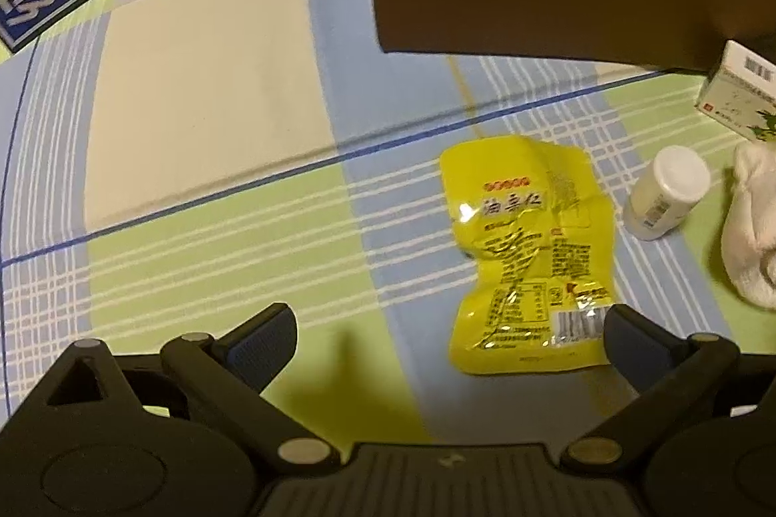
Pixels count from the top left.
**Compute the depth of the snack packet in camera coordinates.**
20.8 centimetres

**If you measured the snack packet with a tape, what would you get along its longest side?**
10.1 centimetres

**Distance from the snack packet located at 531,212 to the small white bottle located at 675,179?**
6.2 centimetres

